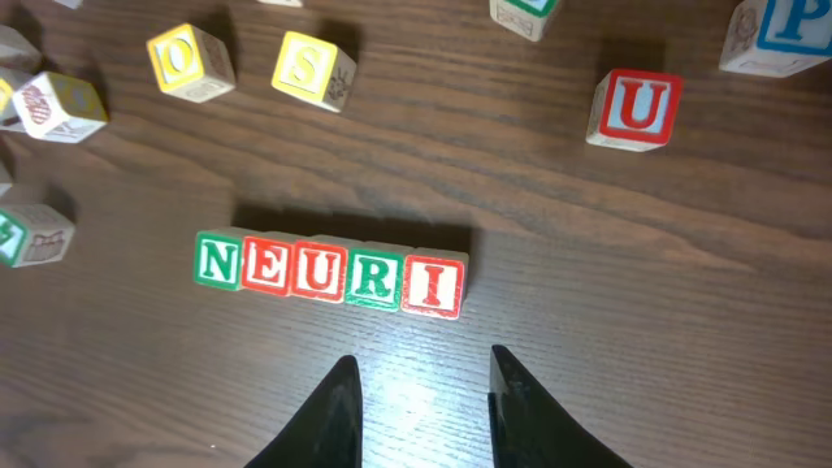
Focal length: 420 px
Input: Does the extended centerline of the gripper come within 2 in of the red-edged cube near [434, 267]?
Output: Yes.
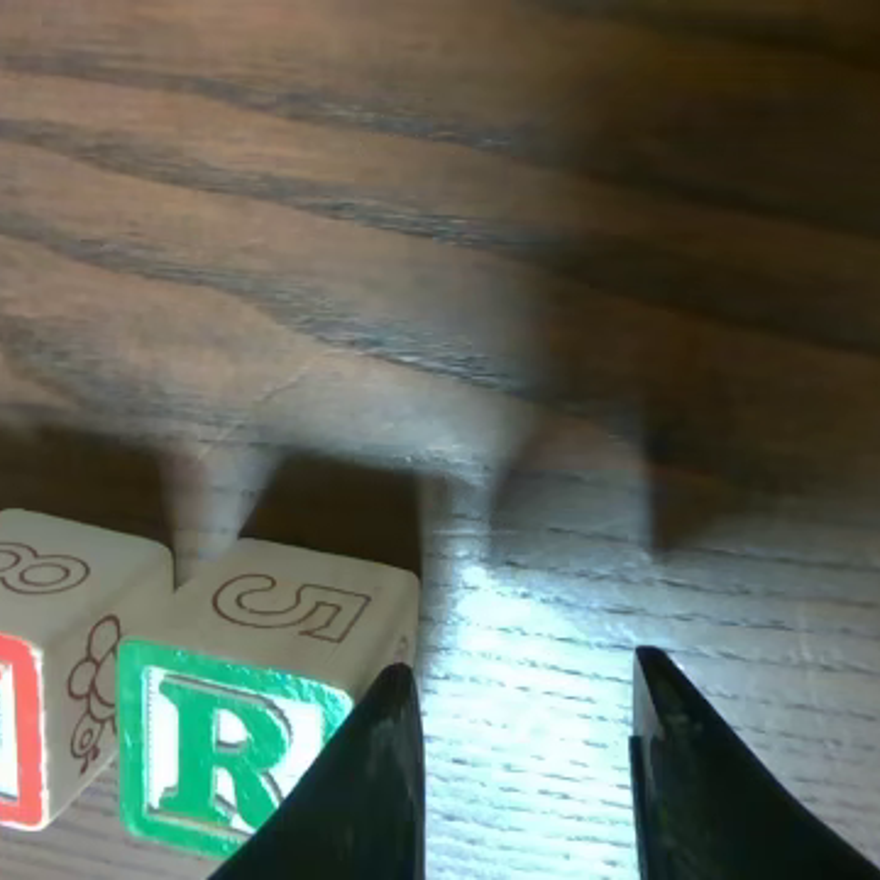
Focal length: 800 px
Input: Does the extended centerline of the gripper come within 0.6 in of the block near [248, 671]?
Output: No.
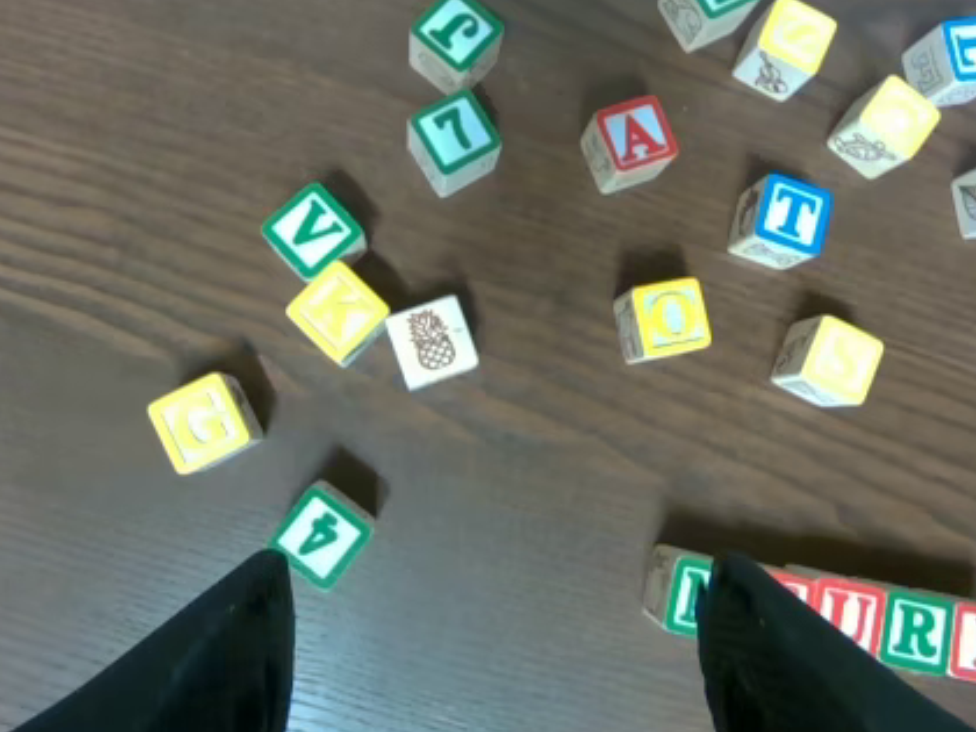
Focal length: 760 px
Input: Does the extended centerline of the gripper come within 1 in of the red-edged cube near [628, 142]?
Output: No.
